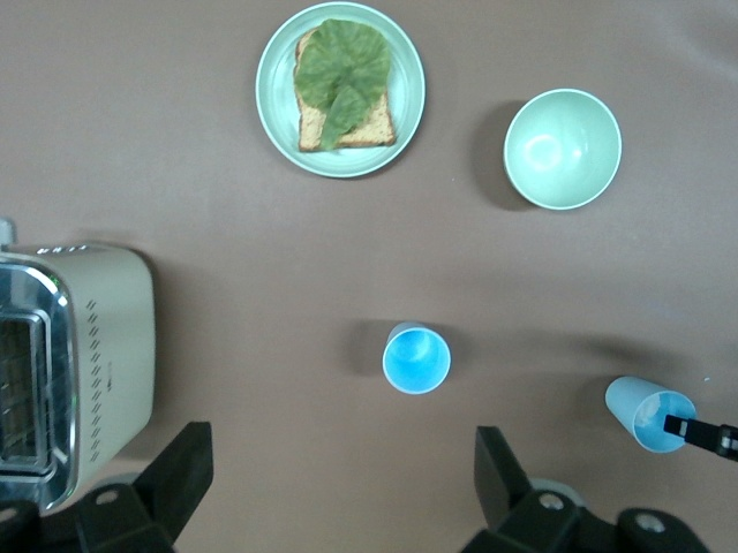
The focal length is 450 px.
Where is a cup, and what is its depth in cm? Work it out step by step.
Location: (641, 403)
Edges: (636, 440), (658, 385)
Apparent span = √((658 − 636)² + (440 − 385)²) = 59 px
Real span ≈ 7.1 cm
Depth = focal length × real span / apparent span = 450 × 7.1 / 59 = 54.2 cm
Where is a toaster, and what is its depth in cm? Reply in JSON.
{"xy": [75, 302], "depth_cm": 41.0}
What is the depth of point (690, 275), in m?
0.583
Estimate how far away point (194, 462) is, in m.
0.136
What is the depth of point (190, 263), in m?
0.573
